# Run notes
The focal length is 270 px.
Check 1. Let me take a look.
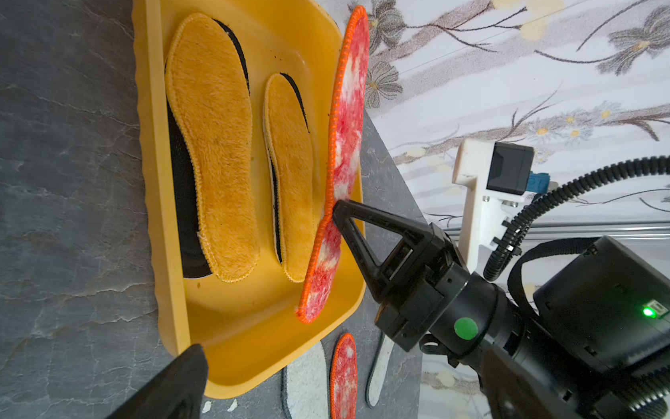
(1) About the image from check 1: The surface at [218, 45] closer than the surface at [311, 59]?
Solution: yes
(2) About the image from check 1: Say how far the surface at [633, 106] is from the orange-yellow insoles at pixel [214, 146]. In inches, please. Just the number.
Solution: 28.2
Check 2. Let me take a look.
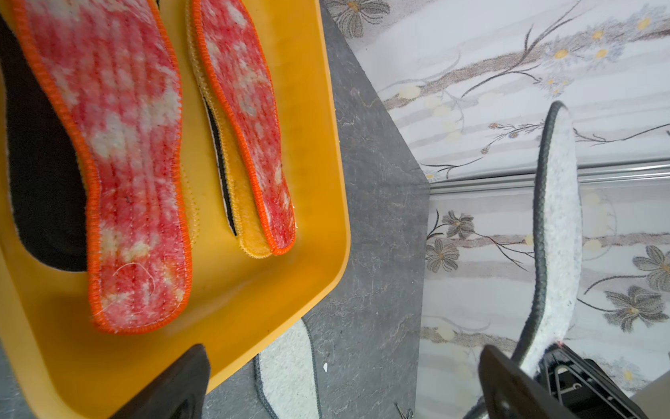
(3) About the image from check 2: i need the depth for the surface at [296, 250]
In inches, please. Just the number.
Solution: 12.3
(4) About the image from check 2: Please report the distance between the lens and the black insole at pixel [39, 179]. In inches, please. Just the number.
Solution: 6.2
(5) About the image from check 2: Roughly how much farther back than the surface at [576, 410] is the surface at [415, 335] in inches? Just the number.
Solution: 20.1
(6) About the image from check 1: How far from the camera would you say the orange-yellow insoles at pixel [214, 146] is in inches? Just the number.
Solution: 9.4
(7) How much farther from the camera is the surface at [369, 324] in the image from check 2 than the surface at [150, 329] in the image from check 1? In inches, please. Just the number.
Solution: 10.5
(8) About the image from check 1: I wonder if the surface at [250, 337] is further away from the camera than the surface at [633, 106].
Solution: no
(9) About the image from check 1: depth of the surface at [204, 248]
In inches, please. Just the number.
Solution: 9.1
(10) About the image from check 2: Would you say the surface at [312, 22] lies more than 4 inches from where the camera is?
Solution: yes
